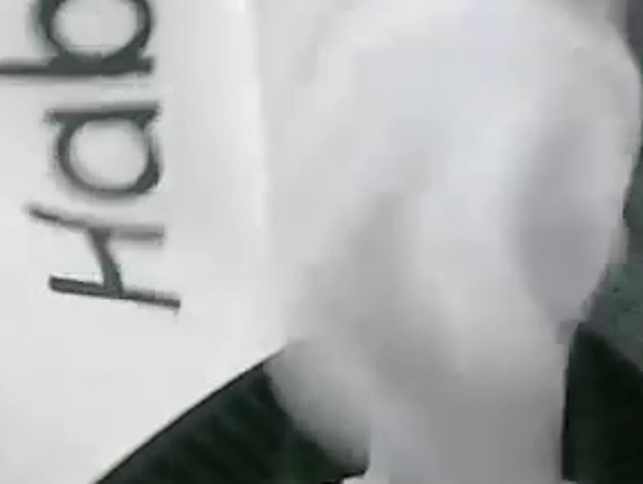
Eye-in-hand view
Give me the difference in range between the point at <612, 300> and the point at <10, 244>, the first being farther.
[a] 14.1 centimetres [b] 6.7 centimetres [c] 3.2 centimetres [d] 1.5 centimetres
c
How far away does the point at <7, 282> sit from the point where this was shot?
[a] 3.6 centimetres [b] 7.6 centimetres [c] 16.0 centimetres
c
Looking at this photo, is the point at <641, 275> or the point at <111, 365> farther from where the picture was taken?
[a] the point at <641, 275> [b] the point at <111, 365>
a
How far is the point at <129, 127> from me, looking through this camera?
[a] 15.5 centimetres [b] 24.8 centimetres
a
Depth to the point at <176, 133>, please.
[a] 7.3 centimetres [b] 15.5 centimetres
b
